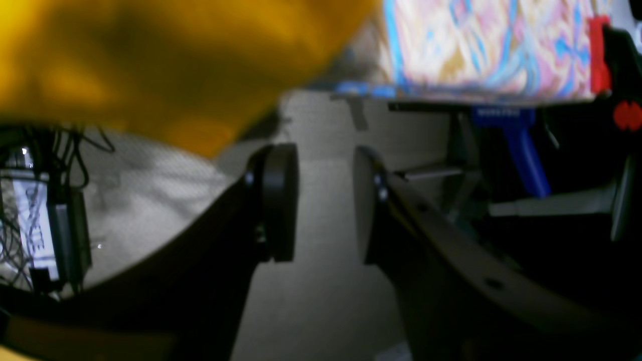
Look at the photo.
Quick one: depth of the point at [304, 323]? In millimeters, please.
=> 1095 millimeters
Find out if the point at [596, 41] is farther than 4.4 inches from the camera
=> yes
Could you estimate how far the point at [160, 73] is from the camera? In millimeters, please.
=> 88 millimeters
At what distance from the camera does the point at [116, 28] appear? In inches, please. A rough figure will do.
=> 3 inches
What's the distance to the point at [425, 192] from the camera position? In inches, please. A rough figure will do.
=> 48 inches
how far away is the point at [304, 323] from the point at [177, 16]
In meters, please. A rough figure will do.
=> 1.19 meters
